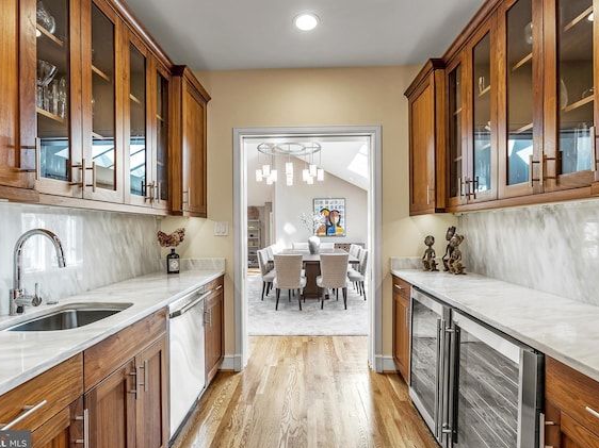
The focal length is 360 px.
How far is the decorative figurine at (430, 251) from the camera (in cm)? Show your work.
Edge pixels: (427, 235), (431, 271)
Actual span ≈ 30.7 cm
Span in pixels = √((431 - 427)² + (271 - 235)²) = 36 px
Distance = focal length × actual span / span in pixels = 360 × 30.7 / 36 = 307.0 cm
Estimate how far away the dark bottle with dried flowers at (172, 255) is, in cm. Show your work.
Edge pixels: (177, 229), (176, 273)
Actual span ≈ 37.2 cm
Span in pixels = √((177 - 176)² + (273 - 229)²) = 44 px
Distance = focal length × actual span / span in pixels = 360 × 37.2 / 44 = 304.4 cm
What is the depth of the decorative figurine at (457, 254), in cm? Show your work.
Edge pixels: (455, 234), (457, 274)
Actual span ≈ 31.3 cm
Span in pixels = √((457 - 455)² + (274 - 234)²) = 40 px
Distance = focal length × actual span / span in pixels = 360 × 31.3 / 40 = 281.7 cm
